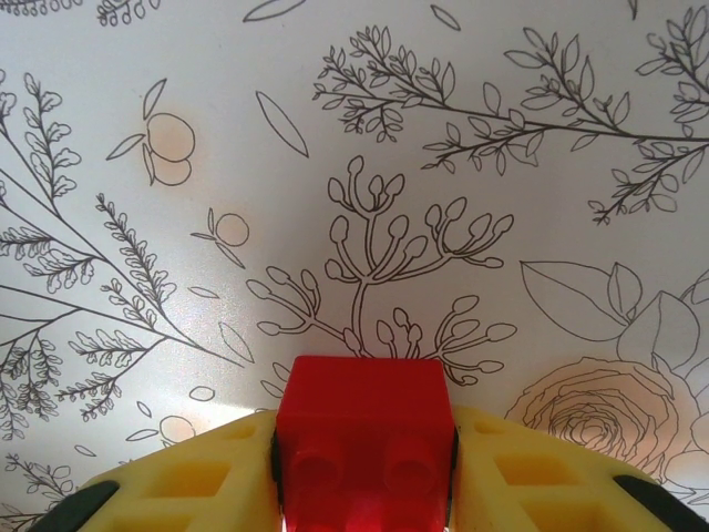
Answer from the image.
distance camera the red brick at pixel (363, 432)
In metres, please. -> 0.077 m.
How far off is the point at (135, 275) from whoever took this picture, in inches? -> 3.6 in.
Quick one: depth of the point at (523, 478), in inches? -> 2.9 in.
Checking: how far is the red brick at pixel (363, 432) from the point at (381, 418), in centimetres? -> 0.4 cm.
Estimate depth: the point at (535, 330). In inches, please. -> 3.5 in.
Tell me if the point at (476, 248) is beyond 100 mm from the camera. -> No.
